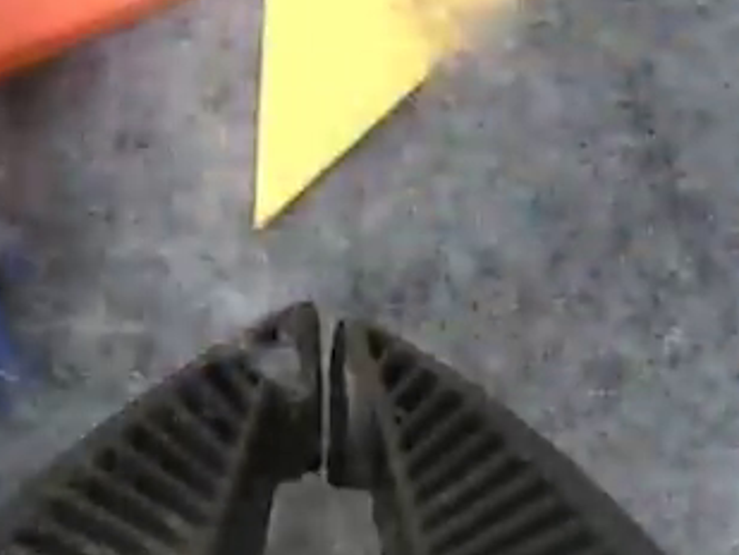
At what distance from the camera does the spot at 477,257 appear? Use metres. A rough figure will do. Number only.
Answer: 0.16
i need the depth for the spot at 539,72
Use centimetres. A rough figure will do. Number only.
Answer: 16
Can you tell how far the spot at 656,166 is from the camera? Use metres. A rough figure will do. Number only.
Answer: 0.17
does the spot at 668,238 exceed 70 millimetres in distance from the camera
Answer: yes
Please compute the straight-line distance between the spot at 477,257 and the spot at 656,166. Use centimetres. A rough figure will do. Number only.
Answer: 3
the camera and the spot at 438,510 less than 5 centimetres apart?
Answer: no
